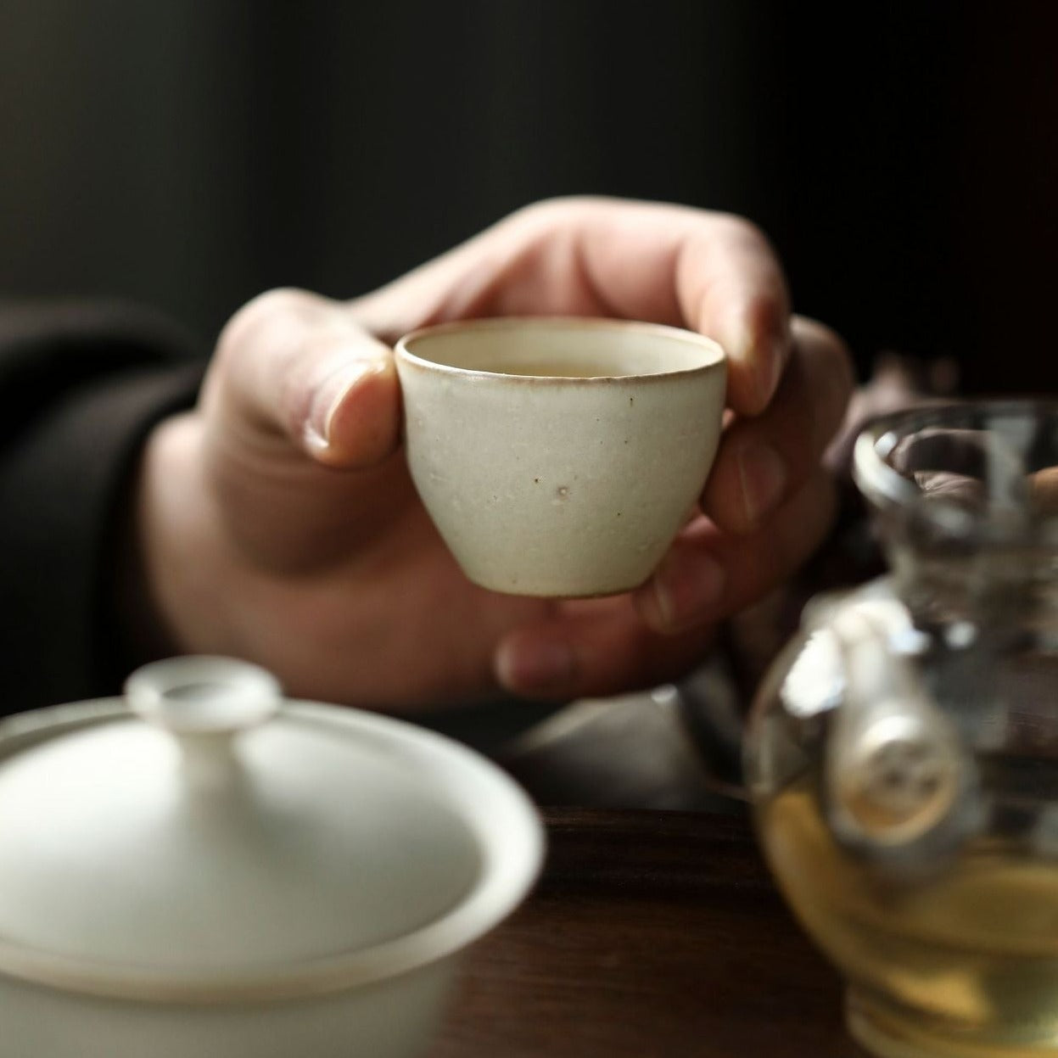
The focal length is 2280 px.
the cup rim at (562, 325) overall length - 6.4 cm
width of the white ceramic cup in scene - 5.6 cm
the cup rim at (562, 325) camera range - 45.3 cm
